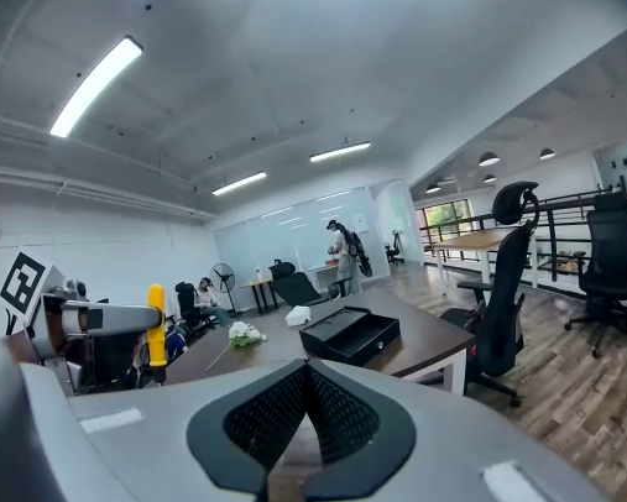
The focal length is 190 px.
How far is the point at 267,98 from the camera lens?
8.602 ft

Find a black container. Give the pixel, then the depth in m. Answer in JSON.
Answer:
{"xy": [348, 331], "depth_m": 0.593}

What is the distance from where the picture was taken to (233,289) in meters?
4.642

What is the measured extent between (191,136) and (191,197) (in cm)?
175.0

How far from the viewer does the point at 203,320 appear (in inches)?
132.92

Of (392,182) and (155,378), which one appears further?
(392,182)

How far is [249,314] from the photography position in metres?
4.122

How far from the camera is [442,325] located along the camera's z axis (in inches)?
20.33

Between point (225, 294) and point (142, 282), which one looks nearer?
point (142, 282)

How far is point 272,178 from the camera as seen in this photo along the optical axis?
4676 millimetres

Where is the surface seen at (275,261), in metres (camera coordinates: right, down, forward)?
(-0.943, 0.251, 4.534)

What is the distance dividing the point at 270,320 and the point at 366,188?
434.6 centimetres

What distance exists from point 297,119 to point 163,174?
2808 mm

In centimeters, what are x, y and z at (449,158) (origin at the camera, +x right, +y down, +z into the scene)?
(240.3, -168.6, 277.7)

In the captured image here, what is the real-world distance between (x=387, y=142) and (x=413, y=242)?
274.5 cm

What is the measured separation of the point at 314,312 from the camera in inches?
40.75

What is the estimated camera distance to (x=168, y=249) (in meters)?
3.452

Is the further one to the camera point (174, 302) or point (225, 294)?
point (225, 294)
